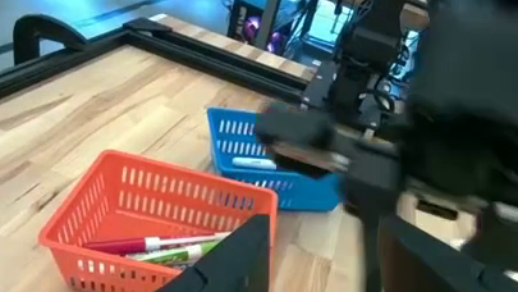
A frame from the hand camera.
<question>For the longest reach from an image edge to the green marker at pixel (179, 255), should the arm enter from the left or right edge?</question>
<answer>Right.</answer>
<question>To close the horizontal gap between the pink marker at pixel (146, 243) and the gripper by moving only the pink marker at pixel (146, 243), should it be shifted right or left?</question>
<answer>Right.</answer>
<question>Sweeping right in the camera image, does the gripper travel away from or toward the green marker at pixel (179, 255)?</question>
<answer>Away from.</answer>
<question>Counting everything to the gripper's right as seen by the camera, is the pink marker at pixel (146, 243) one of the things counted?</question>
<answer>No.</answer>
